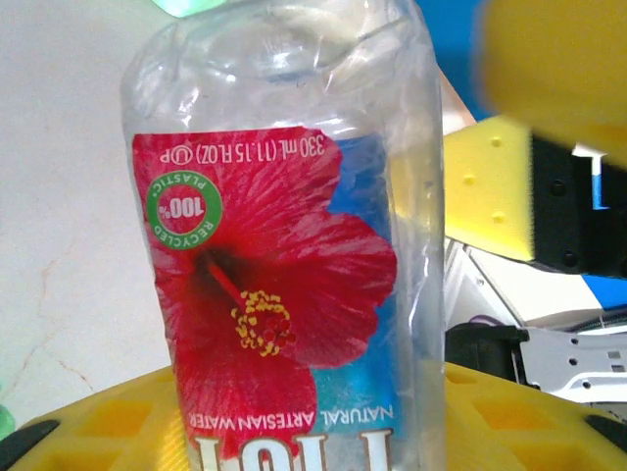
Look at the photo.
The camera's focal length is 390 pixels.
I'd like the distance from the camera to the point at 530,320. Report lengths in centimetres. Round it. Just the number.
69
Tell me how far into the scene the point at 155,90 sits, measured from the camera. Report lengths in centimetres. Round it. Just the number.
6
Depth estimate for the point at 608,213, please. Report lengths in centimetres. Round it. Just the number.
13
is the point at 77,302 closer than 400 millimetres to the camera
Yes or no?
yes
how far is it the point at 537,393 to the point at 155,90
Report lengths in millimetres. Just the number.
87
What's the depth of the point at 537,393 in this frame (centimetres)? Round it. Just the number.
7
